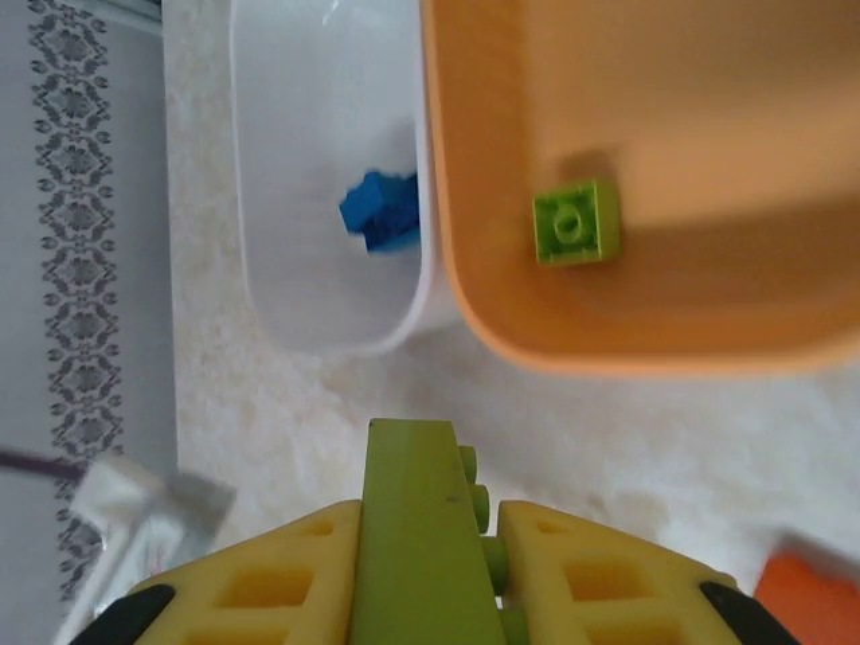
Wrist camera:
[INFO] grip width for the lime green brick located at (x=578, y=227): 35 millimeters
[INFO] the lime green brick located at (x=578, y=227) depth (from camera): 229 millimeters
